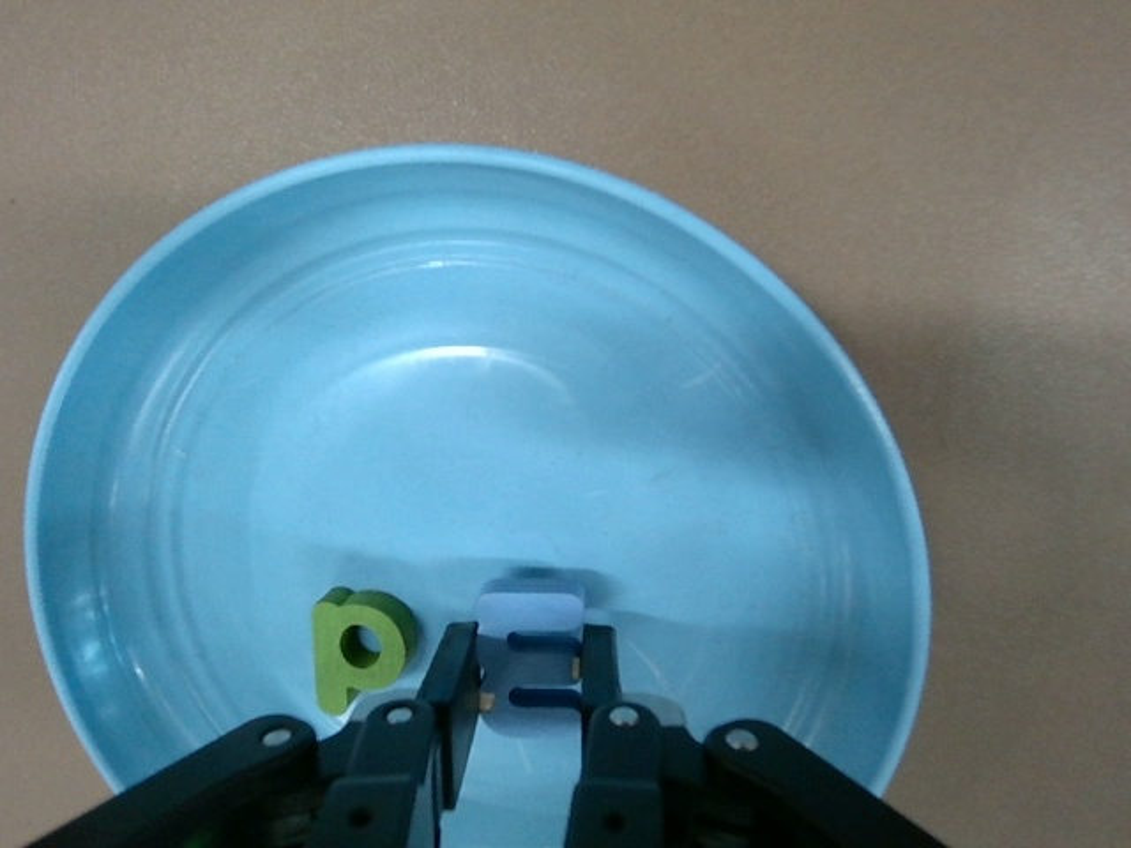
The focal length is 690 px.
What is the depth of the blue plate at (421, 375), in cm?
14.4
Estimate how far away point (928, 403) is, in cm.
15.3
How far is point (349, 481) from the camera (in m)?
0.168
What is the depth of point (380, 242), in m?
0.148
